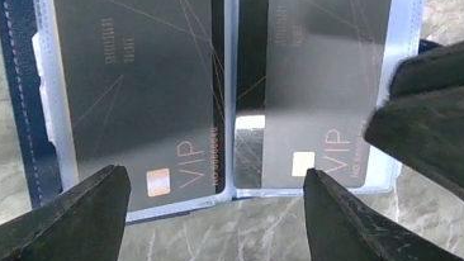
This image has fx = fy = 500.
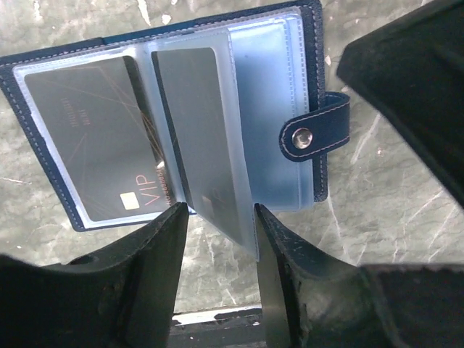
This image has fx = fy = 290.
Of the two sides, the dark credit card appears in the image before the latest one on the left.
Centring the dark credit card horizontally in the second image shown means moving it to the right.
